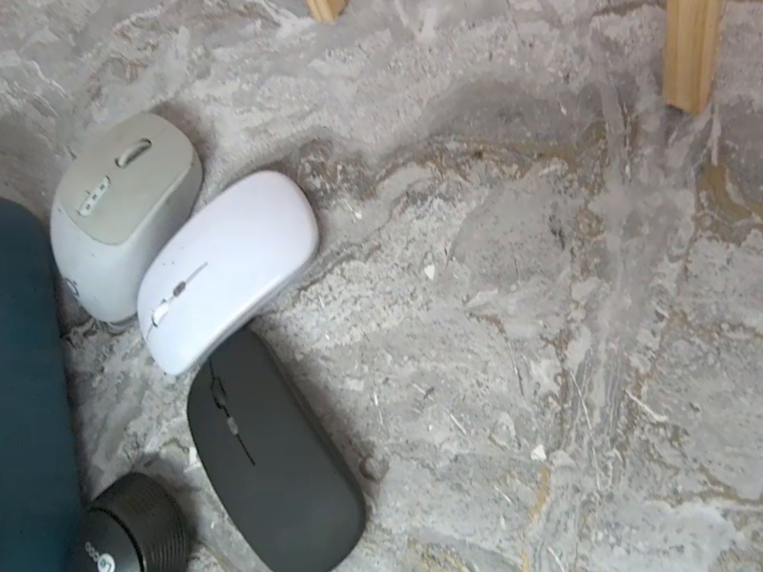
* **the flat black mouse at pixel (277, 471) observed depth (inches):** 10
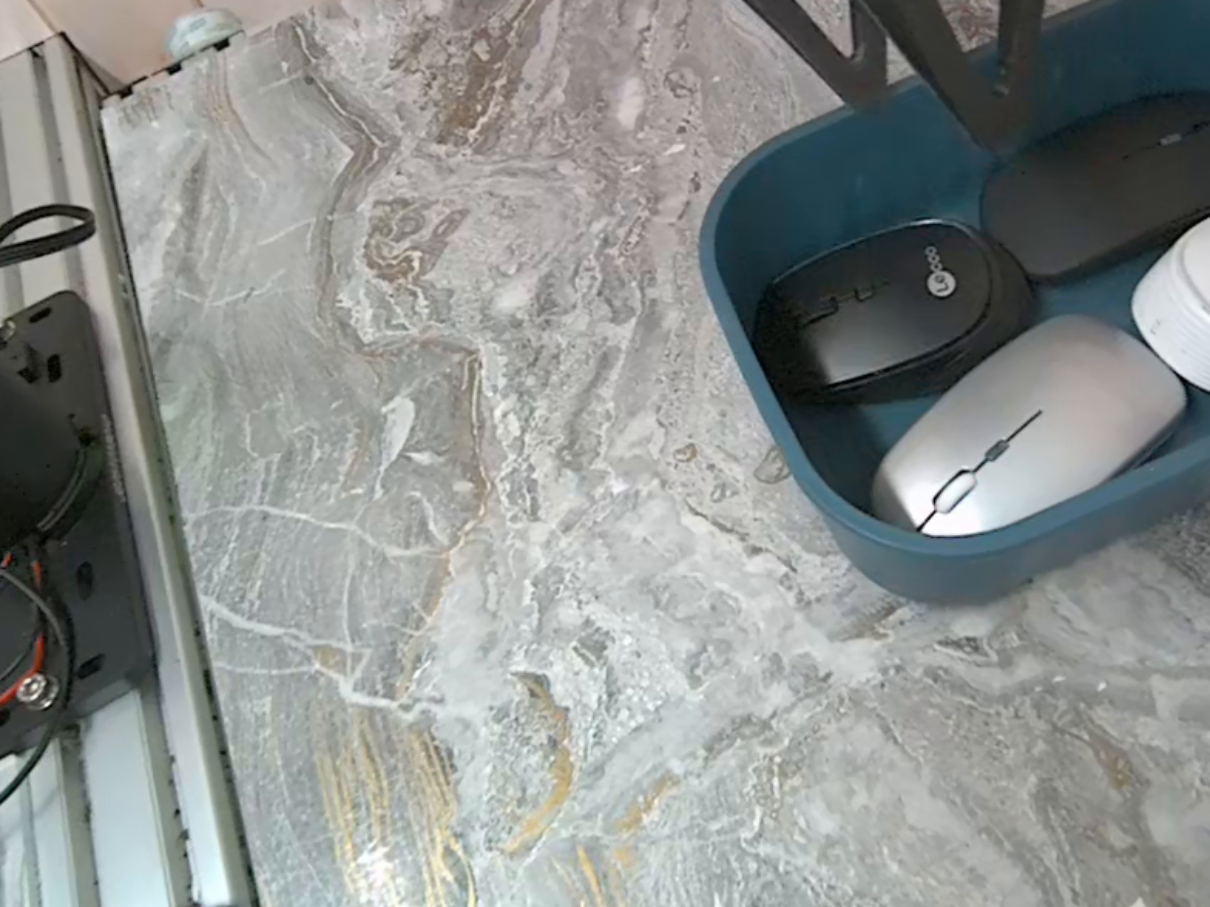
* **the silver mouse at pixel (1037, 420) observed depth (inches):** 13
